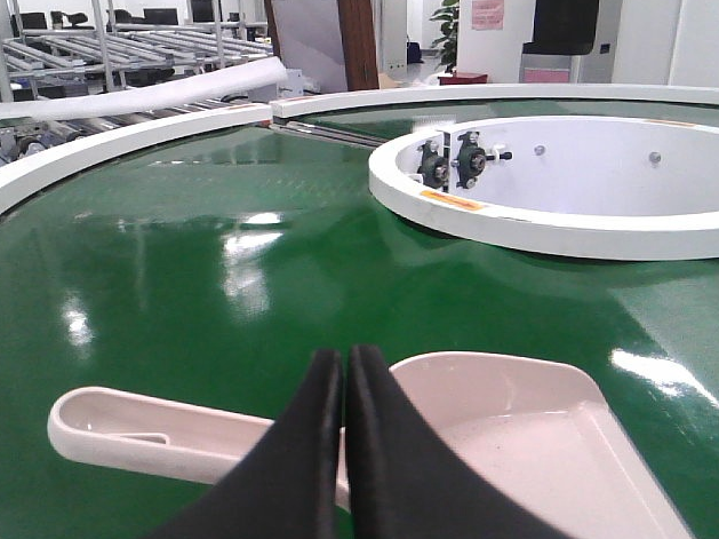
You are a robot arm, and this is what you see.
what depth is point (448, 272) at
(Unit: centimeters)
55.6
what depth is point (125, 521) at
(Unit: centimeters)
29.8
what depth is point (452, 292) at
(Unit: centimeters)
51.9
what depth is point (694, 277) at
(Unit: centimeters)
53.2
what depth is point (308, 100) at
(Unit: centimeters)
140.4
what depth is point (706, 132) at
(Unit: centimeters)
93.7
